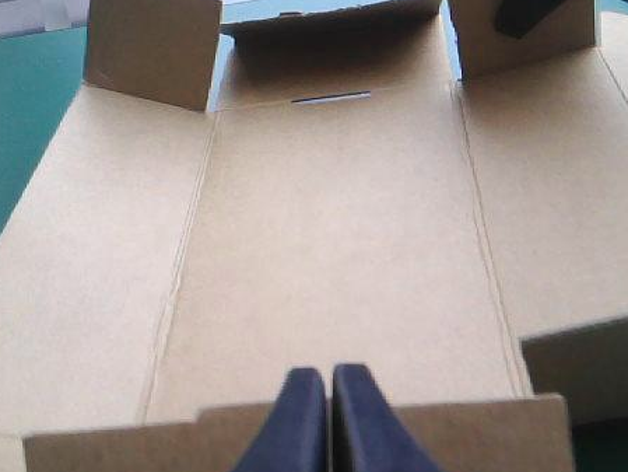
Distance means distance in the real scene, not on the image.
distance the spot at pixel column 495, row 355 and the spot at pixel column 574, row 90
Use a full sentence. The Euclidean distance from the spot at pixel column 495, row 355 to the spot at pixel column 574, row 90 measures 18.6 cm.
What distance is the spot at pixel column 284, row 129 from the camera at? Use a full sentence. The spot at pixel column 284, row 129 lies at roughly 44.3 cm from the camera.
Checking: how far is the spot at pixel column 418, row 453 from my camera right now? Use a full sentence. Relative to the camera, the spot at pixel column 418, row 453 sits at a depth of 8.7 cm.
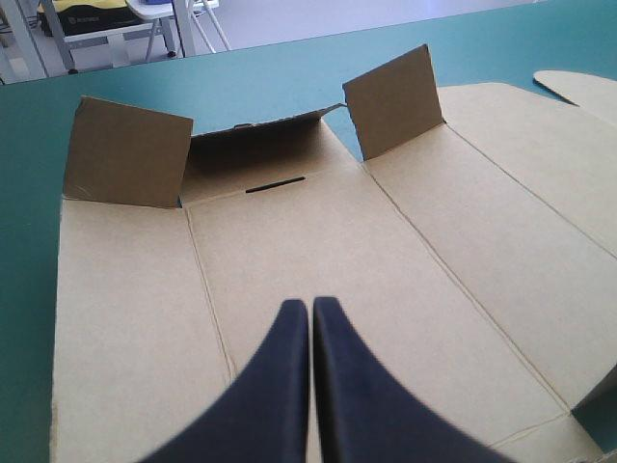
distance the spot at pixel column 495, row 89 and the spot at pixel column 308, row 258
Use a full sentence. The Euclidean distance from the spot at pixel column 495, row 89 to the spot at pixel column 308, row 258 measures 37.0 cm.
What distance is the spot at pixel column 385, row 397 from the camera at? Use a full sentence. The spot at pixel column 385, row 397 lies at roughly 7.4 cm from the camera.
Checking: how far is the spot at pixel column 517, row 117 from my camera right now? Use a full sentence. Relative to the camera, the spot at pixel column 517, row 117 sits at a depth of 54.4 cm.
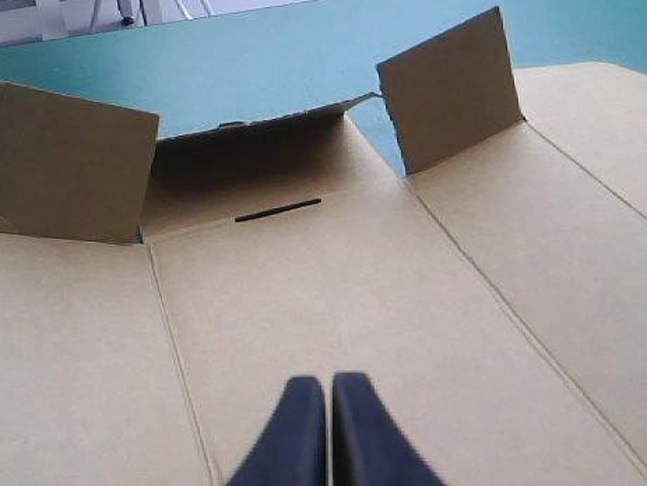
distance the spot at pixel column 442, row 211 and the spot at pixel column 298, row 366
Use a full sentence. The Euclidean distance from the spot at pixel column 442, row 211 to the spot at pixel column 298, row 366 measures 16.0 cm.
What distance is the spot at pixel column 189, row 210 from the camera at? Use a full sentence. The spot at pixel column 189, row 210 lies at roughly 46.8 cm from the camera.
Checking: how far is the spot at pixel column 298, row 366 from my camera right now? Use a full sentence. Relative to the camera, the spot at pixel column 298, row 366 sits at a depth of 36.0 cm.
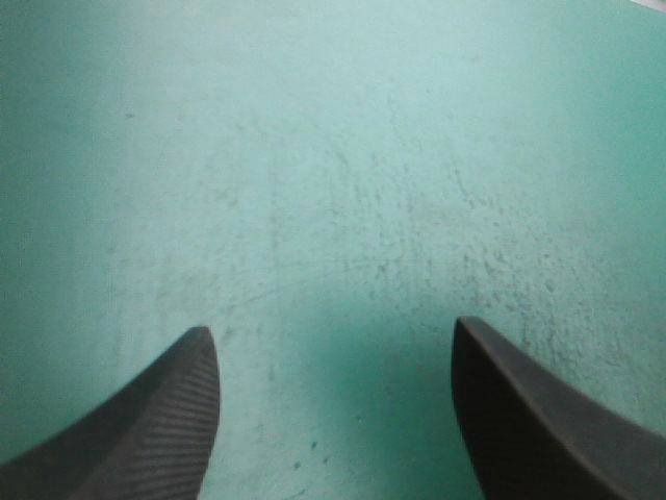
distance the spot at pixel column 60, row 444 and the spot at pixel column 553, row 401
Use a full sentence. The Euclidean distance from the spot at pixel column 60, row 444 to the spot at pixel column 553, row 401 measures 7.3 cm.
What distance is the spot at pixel column 553, row 401 from the camera at? Use a full sentence. The spot at pixel column 553, row 401 lies at roughly 8.1 cm from the camera.
Checking: how far is the spot at pixel column 124, row 410 from my camera right now? Use a full sentence. Relative to the camera, the spot at pixel column 124, row 410 sits at a depth of 8.2 cm.
